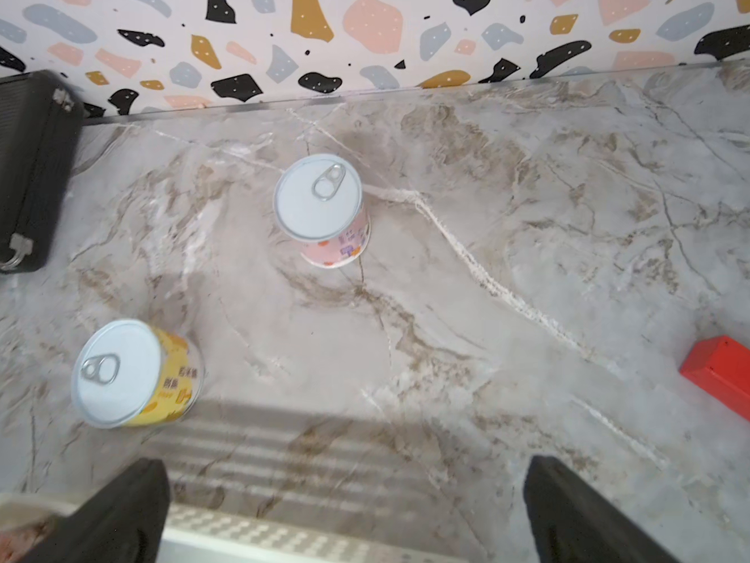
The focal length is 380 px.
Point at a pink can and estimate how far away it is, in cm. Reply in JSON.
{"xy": [321, 209], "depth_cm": 31.0}
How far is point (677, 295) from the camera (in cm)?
29.8
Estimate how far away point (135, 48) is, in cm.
40.7
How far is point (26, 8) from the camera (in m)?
0.371
